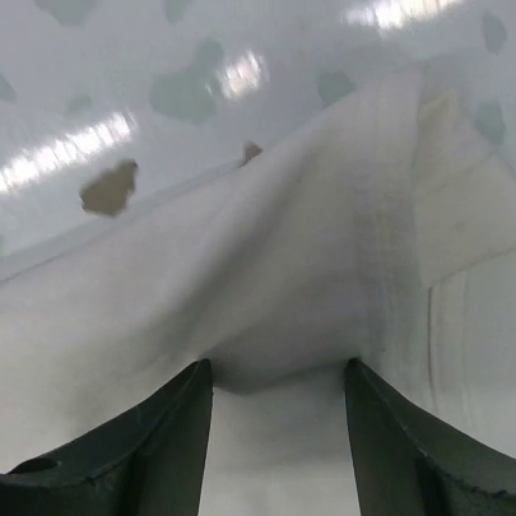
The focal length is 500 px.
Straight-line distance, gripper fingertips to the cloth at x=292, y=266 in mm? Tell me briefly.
Straight-line range from the fingertips to the cloth at x=292, y=266: 33 millimetres.
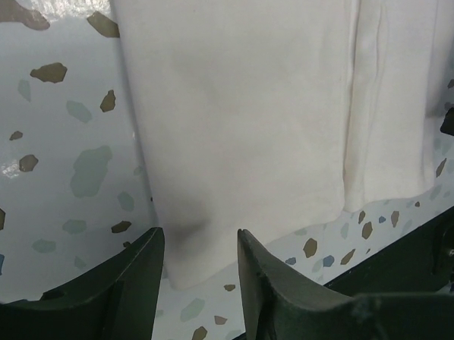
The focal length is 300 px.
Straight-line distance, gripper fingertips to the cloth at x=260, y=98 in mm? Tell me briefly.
Straight-line range from the fingertips to the cloth at x=260, y=98: 86 millimetres.
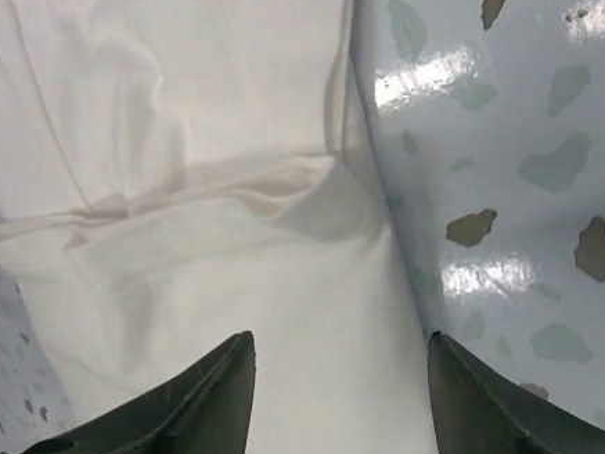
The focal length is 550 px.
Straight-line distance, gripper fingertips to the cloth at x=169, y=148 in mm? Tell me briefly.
Straight-line range from the fingertips to the cloth at x=169, y=148: 142 millimetres.
